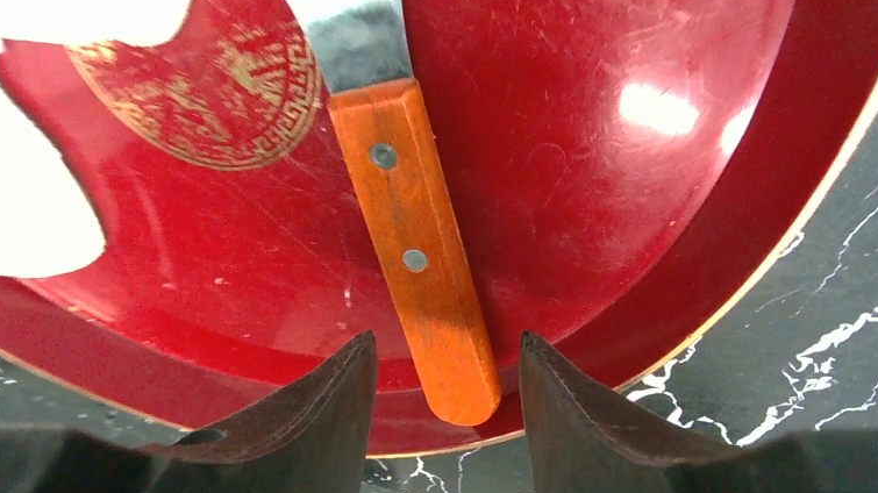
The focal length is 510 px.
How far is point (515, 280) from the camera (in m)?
0.161
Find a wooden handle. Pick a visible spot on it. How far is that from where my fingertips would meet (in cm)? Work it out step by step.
Where the fingertips would meet: at (426, 338), depth: about 14.9 cm
Wooden handle: at (378, 115), depth: about 11.5 cm
Forward = object depth - fingertip depth = 11.5 - 14.9 = -3.4 cm
Right of the fingertips: about -0.9 cm
Down from the fingertips: about -5.5 cm
Straight-line distance = sqrt(forward^2 + right^2 + down^2) = sqrt((-3.4)^2 + (-0.9)^2 + (-5.5)^2) = 6.5 cm
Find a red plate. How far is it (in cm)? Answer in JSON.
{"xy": [598, 92], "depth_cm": 12.0}
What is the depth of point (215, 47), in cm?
12.6
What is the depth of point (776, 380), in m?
0.176
